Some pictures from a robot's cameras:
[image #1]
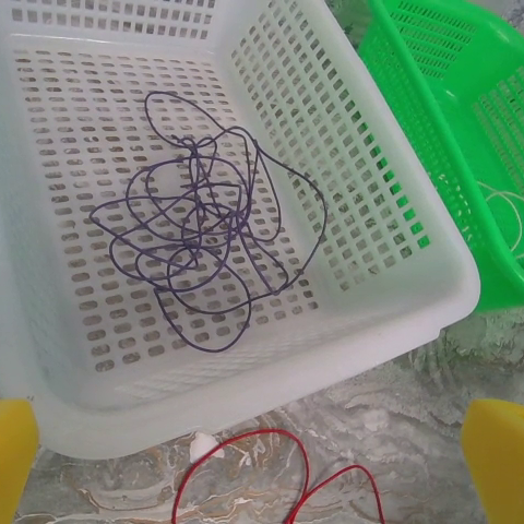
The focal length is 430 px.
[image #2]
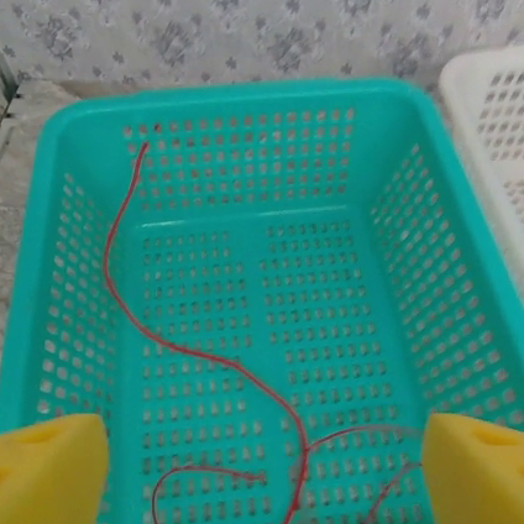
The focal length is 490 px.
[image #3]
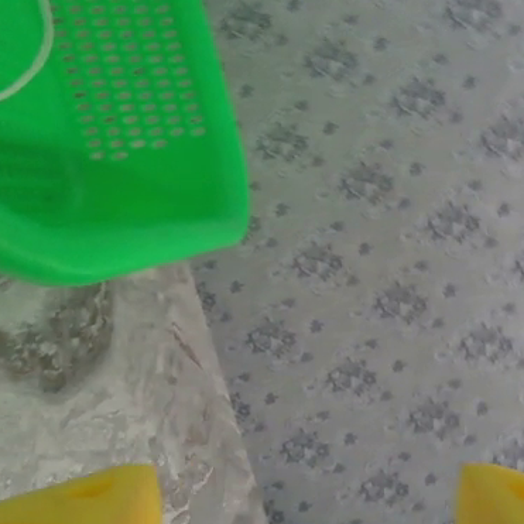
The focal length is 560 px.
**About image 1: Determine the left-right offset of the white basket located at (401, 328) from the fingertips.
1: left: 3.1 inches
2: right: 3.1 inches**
2

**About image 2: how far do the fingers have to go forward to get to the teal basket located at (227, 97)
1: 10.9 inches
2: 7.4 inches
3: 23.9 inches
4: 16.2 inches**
1

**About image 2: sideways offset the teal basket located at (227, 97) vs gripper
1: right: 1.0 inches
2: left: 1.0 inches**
2

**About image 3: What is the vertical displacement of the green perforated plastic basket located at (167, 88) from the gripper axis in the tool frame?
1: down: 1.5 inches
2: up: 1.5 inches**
2

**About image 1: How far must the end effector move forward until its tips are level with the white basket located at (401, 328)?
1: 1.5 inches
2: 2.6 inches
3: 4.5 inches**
3

